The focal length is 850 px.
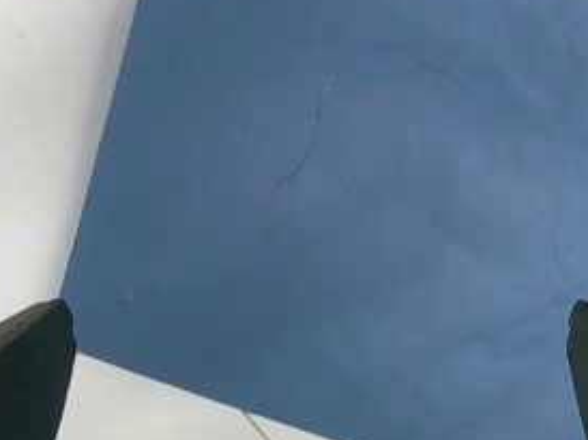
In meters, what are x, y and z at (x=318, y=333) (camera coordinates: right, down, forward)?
(0.010, 0.041, 0.301)

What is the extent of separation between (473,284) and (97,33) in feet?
0.501

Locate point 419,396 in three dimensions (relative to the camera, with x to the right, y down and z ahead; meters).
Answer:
(0.047, 0.065, 0.306)

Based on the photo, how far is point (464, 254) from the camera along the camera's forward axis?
11.29 inches

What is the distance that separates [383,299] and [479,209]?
0.153ft

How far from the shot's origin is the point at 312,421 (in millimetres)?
313

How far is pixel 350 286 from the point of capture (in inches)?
11.57

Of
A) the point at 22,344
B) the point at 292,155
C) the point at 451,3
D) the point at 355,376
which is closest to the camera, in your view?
the point at 22,344

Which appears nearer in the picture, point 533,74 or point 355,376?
point 533,74

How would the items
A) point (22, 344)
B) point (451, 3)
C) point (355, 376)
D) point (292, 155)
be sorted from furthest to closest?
point (355, 376) > point (292, 155) > point (451, 3) > point (22, 344)

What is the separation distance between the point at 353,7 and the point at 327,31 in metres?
0.011

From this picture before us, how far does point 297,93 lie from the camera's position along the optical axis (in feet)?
0.893

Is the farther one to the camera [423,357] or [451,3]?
[423,357]

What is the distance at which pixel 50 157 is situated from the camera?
0.953 feet

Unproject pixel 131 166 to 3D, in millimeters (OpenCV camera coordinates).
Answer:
(-54, -18, 287)

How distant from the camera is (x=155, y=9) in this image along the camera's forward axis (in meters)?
0.268

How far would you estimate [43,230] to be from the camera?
0.985ft

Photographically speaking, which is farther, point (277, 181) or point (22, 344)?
point (277, 181)

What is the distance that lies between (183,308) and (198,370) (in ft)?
0.084

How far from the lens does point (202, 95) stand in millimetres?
276

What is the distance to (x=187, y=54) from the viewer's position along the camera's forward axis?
272 mm

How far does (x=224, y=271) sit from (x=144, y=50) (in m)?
0.080
